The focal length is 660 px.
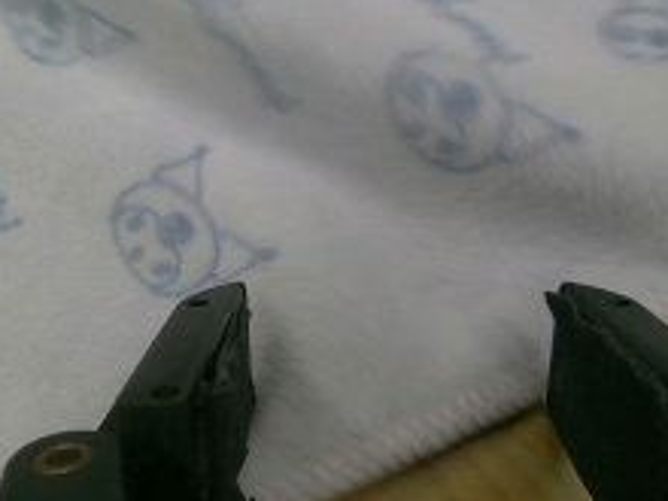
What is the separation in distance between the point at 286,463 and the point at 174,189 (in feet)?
0.198

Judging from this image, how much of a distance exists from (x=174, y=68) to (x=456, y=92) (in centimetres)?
6.3

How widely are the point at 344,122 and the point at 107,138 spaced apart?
50 mm

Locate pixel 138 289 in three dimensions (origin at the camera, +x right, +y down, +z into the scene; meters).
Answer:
(-0.036, 0.007, 0.123)

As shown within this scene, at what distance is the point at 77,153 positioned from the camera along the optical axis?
13.8cm

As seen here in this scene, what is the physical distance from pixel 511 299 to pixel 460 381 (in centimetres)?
2.1

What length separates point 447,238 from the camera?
130mm

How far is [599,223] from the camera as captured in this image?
12.5 cm

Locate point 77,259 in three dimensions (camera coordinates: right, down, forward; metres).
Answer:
(-0.049, 0.002, 0.126)

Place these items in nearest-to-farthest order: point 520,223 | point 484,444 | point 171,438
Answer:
point 171,438 → point 484,444 → point 520,223

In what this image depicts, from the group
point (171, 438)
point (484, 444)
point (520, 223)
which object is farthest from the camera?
point (520, 223)

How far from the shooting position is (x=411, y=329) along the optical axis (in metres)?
0.115

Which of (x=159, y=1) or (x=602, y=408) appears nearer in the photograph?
(x=602, y=408)

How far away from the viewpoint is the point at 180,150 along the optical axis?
13.8 cm

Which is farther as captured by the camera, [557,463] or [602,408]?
[557,463]

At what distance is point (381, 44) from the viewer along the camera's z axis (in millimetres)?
133

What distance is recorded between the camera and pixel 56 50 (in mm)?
156

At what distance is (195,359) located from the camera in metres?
0.079

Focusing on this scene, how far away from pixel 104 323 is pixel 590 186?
9.2 cm

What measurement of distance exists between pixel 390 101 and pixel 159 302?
0.193 ft

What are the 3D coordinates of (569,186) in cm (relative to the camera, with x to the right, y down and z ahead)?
(4.4, -1.2, 12.3)

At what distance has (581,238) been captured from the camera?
0.126 metres

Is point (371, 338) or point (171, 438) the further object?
point (371, 338)
